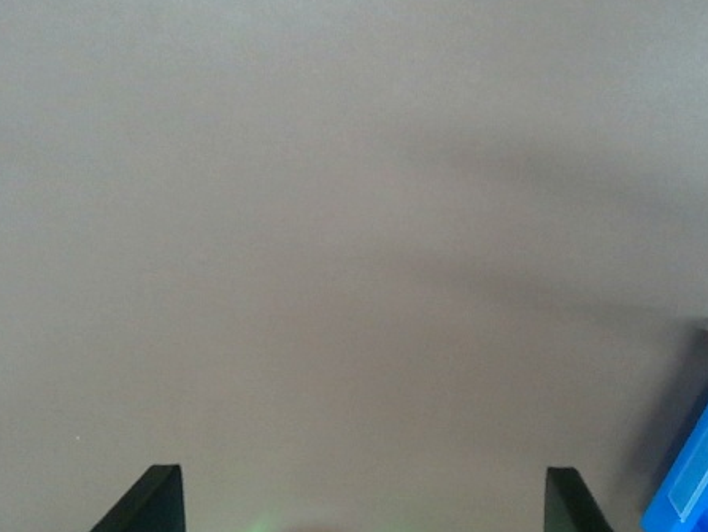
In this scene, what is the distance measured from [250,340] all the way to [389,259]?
0.554ft

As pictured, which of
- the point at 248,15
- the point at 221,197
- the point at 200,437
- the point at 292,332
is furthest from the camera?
the point at 200,437

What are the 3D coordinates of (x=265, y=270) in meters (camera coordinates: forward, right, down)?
(0.614, -0.085, 0.005)

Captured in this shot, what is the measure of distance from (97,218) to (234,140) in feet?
0.520

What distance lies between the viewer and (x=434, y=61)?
1.758 ft

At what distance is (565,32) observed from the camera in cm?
51.7

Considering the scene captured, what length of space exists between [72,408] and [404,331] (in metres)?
0.373

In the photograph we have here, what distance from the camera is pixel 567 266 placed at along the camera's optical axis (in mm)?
581

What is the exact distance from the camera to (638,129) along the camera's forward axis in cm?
53.5

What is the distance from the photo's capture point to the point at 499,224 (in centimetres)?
57.6

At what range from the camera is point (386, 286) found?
1.992 ft

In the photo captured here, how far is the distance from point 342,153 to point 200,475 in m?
0.397

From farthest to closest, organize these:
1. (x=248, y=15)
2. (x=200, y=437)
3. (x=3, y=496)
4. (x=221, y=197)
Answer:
(x=3, y=496) → (x=200, y=437) → (x=221, y=197) → (x=248, y=15)

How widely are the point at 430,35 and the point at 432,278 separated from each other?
223 mm

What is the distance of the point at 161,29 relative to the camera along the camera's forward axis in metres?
0.551

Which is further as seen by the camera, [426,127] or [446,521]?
[446,521]

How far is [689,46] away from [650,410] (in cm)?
36.1

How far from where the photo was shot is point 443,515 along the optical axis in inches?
27.10

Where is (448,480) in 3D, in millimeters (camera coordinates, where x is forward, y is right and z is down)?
(673, 105, 238)

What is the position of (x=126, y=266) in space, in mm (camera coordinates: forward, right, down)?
(627, -224, 0)

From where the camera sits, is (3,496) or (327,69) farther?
(3,496)

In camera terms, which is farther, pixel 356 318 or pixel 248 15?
pixel 356 318

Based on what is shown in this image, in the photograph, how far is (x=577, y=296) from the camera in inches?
23.25
